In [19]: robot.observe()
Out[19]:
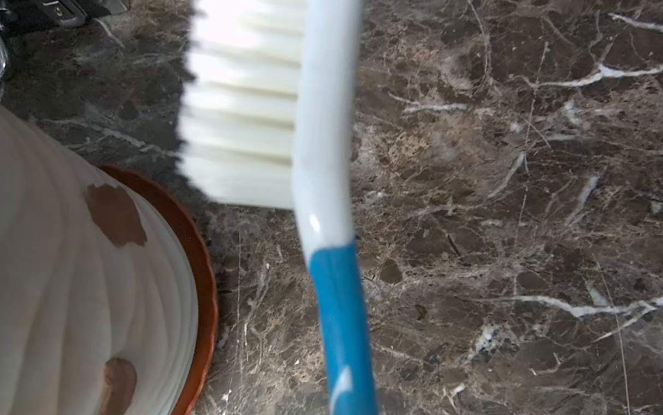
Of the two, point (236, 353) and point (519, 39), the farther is point (519, 39).
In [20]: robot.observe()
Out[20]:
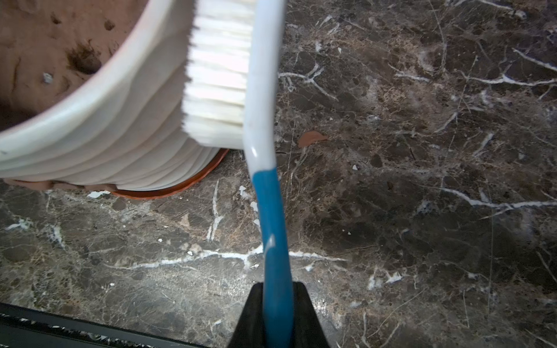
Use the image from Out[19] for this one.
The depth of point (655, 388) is 218 mm.
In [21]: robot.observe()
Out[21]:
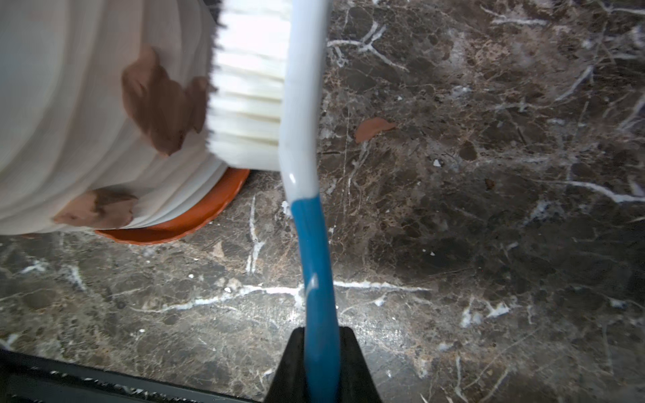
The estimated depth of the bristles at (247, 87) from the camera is 66 mm.
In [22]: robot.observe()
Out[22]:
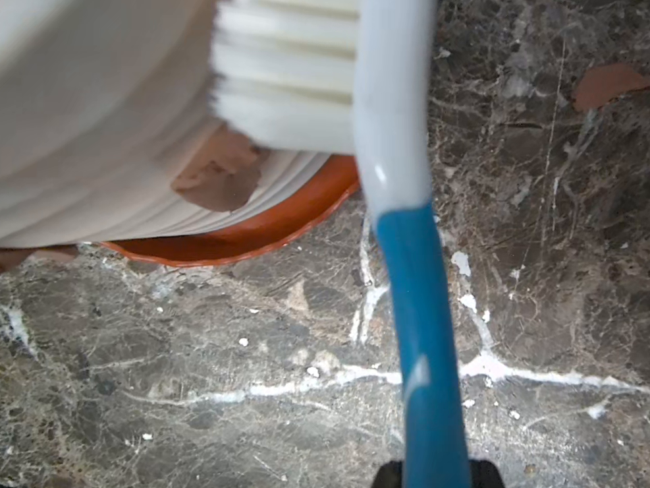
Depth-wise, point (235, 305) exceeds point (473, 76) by 42 mm.
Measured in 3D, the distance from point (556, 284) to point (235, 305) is 168 mm.
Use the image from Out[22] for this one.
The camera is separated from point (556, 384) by 206 mm.
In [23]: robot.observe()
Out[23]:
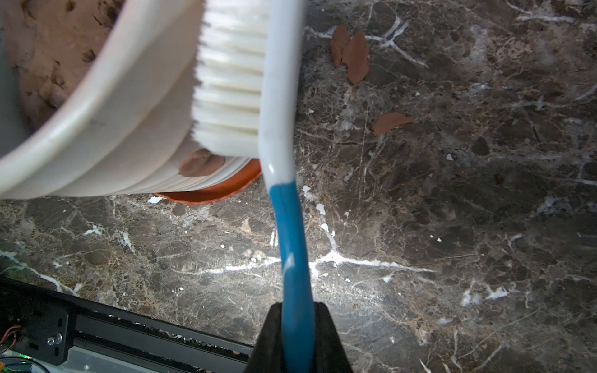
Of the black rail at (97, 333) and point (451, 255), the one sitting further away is the black rail at (97, 333).
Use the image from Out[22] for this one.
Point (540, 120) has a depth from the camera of 203 mm.
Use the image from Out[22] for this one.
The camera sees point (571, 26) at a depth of 196 mm.
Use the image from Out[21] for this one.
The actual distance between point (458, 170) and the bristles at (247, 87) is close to 209 mm.
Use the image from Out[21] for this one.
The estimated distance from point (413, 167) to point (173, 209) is 212 mm.
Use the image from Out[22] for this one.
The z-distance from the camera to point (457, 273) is 218 mm.
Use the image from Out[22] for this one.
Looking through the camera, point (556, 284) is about 204 mm away.
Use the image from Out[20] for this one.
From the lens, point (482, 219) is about 250 mm away.
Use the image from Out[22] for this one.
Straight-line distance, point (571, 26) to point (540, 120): 47 mm.
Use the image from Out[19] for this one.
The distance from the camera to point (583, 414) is 219 mm.
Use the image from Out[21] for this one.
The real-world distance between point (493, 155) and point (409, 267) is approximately 124 mm.
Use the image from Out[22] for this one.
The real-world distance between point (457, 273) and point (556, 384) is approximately 73 mm.
